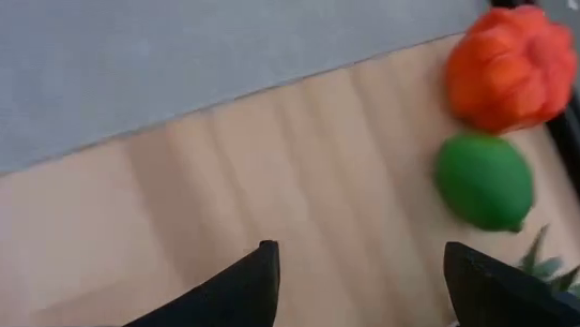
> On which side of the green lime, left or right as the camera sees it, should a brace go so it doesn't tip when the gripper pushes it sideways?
right
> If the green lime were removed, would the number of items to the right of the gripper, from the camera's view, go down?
yes
